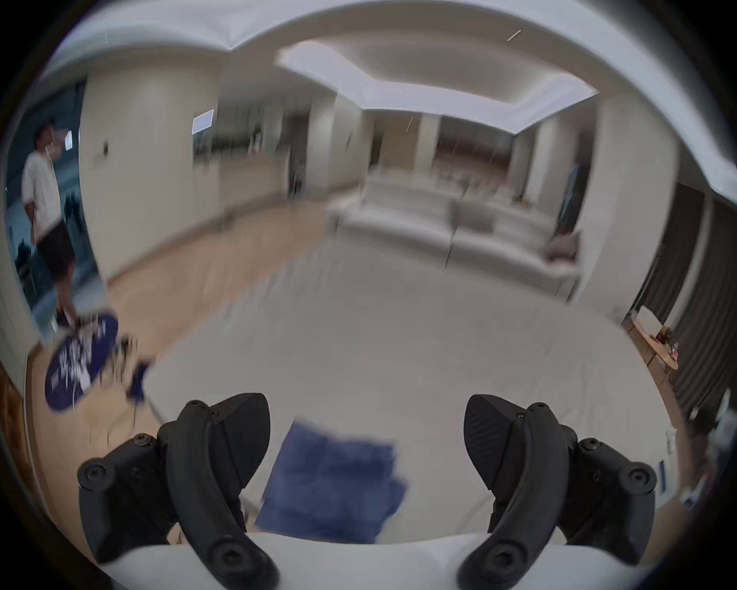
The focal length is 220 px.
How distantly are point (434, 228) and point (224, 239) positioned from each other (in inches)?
110.43

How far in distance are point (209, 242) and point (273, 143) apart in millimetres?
3634

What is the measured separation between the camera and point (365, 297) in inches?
34.75

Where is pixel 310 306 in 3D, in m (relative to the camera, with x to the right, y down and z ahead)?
(-0.215, 0.041, 0.799)

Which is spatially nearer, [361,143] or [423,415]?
[423,415]

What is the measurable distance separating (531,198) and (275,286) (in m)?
4.205

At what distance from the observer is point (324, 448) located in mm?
374

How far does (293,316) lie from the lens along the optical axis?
2.416 feet

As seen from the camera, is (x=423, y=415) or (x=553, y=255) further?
(x=553, y=255)

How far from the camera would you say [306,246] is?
261.4 cm

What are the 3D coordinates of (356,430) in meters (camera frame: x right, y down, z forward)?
(-0.026, 0.296, 0.427)

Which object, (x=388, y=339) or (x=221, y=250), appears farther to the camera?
(x=221, y=250)

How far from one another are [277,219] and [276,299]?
3451 mm

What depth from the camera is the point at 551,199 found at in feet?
8.494

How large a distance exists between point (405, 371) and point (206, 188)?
3282 mm

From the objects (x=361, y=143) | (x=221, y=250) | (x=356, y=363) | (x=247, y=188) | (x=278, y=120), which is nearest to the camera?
(x=356, y=363)

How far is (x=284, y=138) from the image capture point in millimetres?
4255

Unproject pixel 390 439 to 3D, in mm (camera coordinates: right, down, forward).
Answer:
(49, 313, 412)

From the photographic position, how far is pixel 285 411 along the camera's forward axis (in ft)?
1.451

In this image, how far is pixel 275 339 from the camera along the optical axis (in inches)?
24.93

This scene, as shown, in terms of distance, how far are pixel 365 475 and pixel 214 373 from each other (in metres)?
0.463

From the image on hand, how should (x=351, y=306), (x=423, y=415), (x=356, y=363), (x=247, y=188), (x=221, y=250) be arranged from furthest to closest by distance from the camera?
1. (x=247, y=188)
2. (x=221, y=250)
3. (x=351, y=306)
4. (x=356, y=363)
5. (x=423, y=415)

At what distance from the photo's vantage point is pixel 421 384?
1.789 feet
